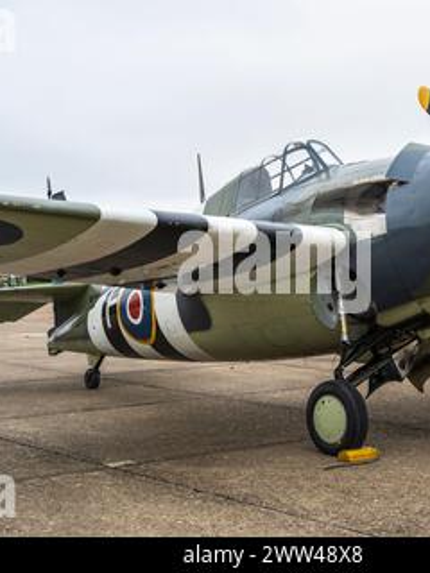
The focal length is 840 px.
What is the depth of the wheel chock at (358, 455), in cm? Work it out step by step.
Edge pixels: (338, 460), (379, 452)
Actual span ≈ 30.0 cm
Apparent span = √((379 − 338)² + (460 − 452)²) = 42 px
Distance from the camera = focal length × actual span / apparent span = 840 × 30.0 / 42 = 600.0 cm
